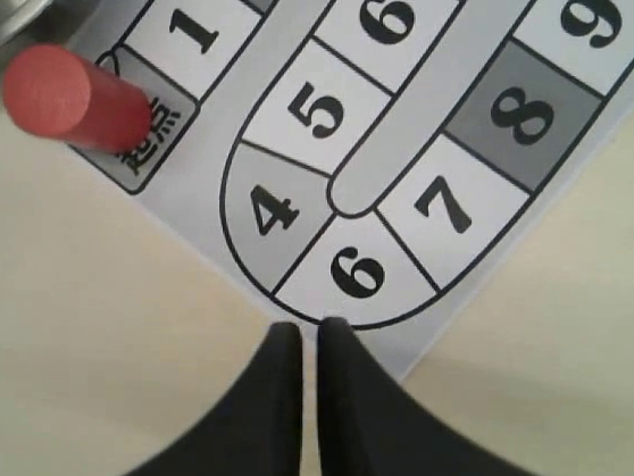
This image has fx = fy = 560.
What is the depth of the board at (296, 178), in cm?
23.9
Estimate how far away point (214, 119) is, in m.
0.25
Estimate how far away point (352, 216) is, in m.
0.24
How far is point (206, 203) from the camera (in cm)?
24.9
